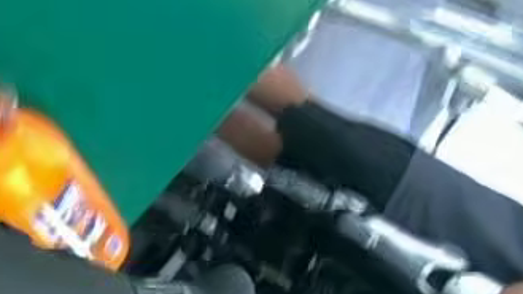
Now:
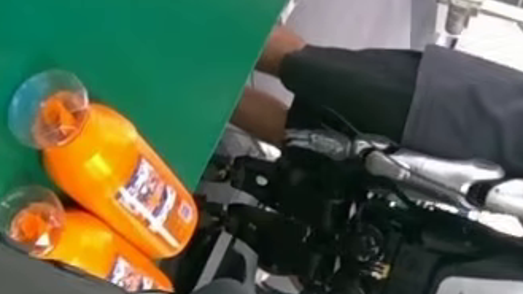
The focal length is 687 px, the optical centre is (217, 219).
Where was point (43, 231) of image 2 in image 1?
out of view
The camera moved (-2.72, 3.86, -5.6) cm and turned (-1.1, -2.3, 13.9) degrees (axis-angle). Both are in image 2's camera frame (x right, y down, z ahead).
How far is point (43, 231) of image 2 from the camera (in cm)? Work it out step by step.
Match in image 1: out of view, so can't triangulate
Depth ≈ 50.1 cm
